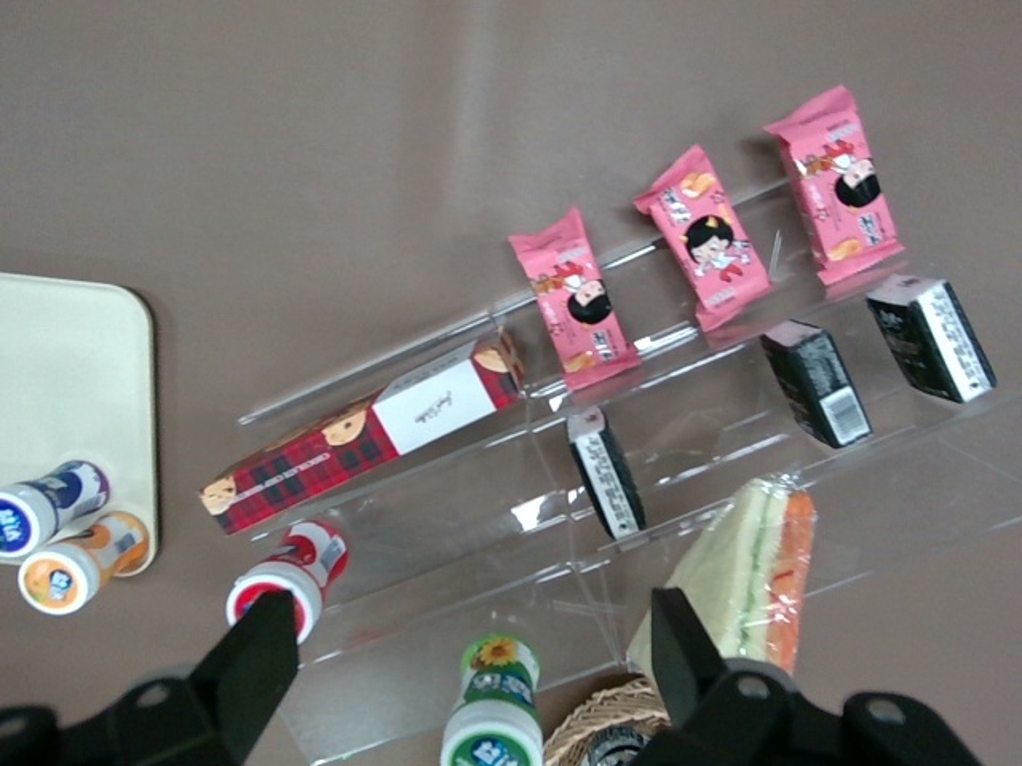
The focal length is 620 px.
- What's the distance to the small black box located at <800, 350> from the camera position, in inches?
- The camera is 14.2in from the small black box located at <800, 350>.
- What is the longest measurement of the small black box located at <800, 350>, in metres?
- I'd guess 0.084m.
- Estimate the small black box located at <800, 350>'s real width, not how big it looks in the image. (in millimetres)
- Close to 42mm.
